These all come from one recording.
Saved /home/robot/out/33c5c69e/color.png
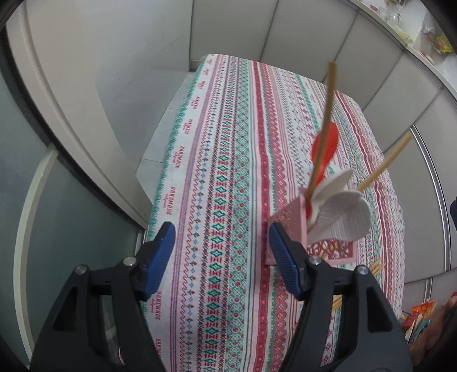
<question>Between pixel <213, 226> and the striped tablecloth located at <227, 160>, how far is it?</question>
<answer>11.5 centimeters</answer>
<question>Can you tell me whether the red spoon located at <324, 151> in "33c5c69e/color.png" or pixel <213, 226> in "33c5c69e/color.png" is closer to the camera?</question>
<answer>the red spoon located at <324, 151> in "33c5c69e/color.png"</answer>
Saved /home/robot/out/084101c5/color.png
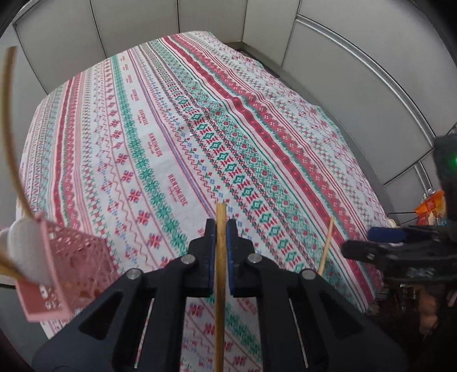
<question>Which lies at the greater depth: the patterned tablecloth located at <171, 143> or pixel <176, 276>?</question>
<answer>the patterned tablecloth located at <171, 143></answer>
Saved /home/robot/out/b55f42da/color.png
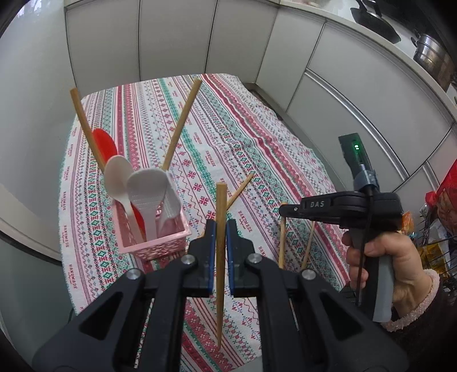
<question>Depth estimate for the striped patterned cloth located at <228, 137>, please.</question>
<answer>44.3 centimeters</answer>
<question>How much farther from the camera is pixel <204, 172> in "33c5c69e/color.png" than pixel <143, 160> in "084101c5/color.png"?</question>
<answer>7.2 centimeters</answer>
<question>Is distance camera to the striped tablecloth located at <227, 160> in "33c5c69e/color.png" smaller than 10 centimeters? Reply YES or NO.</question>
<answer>NO</answer>
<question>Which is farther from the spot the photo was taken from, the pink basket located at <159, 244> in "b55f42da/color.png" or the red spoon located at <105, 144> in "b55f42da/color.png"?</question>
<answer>the pink basket</answer>
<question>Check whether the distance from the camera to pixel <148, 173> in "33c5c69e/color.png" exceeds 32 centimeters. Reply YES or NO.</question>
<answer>YES</answer>
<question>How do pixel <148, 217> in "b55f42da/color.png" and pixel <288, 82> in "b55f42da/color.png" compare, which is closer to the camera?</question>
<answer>pixel <148, 217> in "b55f42da/color.png"</answer>
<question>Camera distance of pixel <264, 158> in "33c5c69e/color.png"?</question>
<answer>32.8 centimeters</answer>
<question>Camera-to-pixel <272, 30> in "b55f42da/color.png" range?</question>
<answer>88.6 centimeters</answer>
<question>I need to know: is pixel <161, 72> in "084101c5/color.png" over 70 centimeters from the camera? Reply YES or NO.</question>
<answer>NO</answer>
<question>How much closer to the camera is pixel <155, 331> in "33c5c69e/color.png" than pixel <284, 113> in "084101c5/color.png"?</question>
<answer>13.1 centimeters</answer>
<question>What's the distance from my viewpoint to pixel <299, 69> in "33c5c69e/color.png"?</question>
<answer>85.7 centimeters</answer>
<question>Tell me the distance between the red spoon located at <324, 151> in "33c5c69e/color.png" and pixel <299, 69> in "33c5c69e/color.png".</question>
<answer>100.9 centimeters</answer>
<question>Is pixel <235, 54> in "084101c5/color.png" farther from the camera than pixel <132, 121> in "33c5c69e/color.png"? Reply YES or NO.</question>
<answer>NO</answer>
